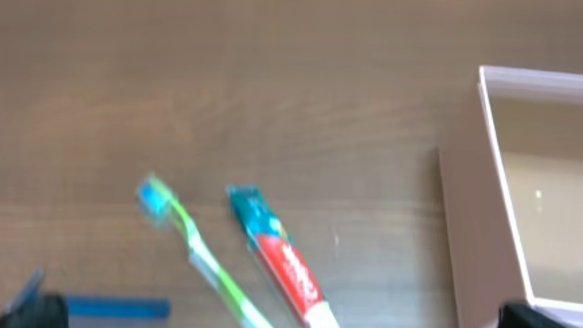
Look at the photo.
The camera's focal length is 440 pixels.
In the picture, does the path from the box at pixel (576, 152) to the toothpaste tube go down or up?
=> down
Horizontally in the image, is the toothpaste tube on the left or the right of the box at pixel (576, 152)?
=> left
